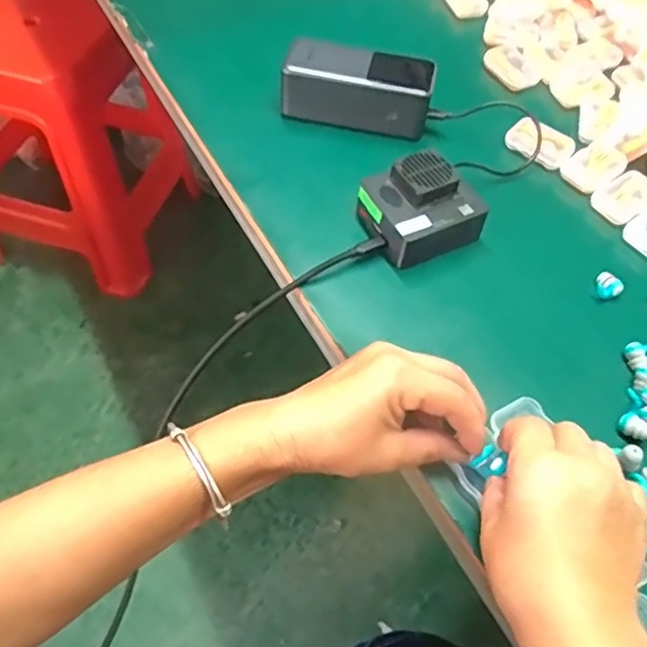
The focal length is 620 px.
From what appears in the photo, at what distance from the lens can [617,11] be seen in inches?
25.21

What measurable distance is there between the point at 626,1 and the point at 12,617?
0.740 metres

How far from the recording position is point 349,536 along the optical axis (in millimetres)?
1091

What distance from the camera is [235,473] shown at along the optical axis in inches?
12.65

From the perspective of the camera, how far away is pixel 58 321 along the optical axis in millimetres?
1323

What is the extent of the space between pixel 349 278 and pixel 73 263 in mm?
1063

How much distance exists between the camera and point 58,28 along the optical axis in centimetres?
109.9

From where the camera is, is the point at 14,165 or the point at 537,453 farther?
the point at 14,165

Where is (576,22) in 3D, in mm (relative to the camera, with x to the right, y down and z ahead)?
(271, -322, 663)

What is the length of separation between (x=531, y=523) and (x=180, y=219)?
1192mm

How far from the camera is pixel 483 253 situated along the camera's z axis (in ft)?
1.592

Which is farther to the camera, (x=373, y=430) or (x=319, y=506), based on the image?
(x=319, y=506)

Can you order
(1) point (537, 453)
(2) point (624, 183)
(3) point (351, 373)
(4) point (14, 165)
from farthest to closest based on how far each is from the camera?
(4) point (14, 165)
(2) point (624, 183)
(3) point (351, 373)
(1) point (537, 453)

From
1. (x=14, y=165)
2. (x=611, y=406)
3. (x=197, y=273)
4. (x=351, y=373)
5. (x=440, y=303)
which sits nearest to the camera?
(x=351, y=373)

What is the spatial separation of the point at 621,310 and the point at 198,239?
103.9 centimetres

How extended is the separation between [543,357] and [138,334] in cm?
105.5

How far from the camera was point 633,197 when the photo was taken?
516mm

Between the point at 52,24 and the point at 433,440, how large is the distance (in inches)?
43.35

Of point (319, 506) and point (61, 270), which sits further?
point (61, 270)

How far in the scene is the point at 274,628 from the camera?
997 millimetres

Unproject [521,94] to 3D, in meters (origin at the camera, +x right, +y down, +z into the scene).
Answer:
(0.195, -0.226, 0.610)

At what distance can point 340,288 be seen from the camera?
454mm

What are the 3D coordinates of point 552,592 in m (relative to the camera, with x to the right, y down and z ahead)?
(0.099, 0.116, 0.266)
